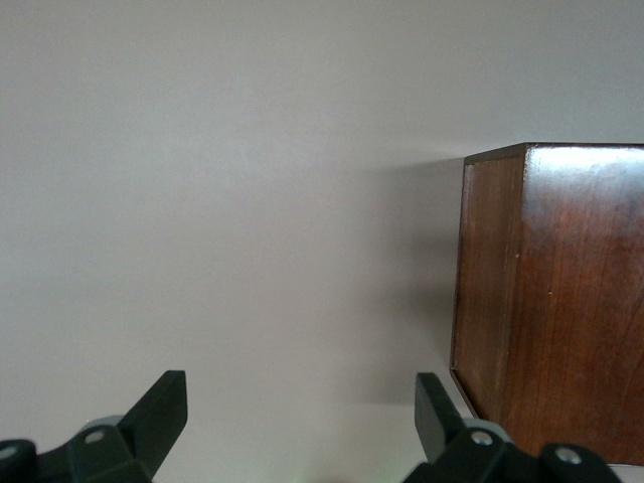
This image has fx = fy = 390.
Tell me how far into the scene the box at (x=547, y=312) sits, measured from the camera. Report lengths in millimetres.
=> 402
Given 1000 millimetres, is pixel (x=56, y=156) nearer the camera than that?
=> Yes
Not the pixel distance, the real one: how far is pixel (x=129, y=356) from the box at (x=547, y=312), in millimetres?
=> 642
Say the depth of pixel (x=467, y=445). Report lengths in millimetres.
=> 109
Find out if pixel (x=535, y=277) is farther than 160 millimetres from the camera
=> Yes
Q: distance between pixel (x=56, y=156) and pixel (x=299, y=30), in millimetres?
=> 434
